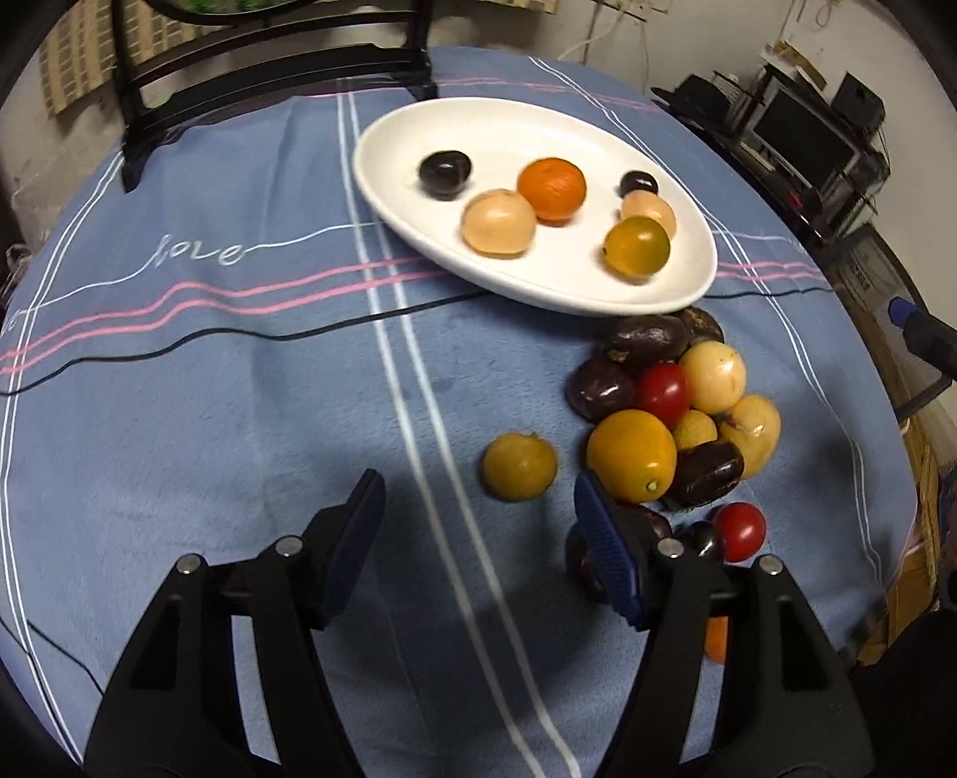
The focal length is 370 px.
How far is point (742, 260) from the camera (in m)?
0.26
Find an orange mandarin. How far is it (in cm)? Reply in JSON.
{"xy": [551, 188], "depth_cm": 19.6}
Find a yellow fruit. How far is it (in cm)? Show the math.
Pixel: (518, 467)
Edges: (479, 467), (558, 467)
Size in pixels = 558 - 479 = 79 px
Actual size: about 3.0 cm
Depth = focal length * actual size / size in pixels = 370 * 3.0 / 79 = 14.1 cm
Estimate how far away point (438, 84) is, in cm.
33.9
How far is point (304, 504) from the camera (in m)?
0.12
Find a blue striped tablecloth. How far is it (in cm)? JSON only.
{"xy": [209, 389], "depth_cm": 13.5}
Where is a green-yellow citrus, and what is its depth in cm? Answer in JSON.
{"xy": [635, 247], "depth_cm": 18.5}
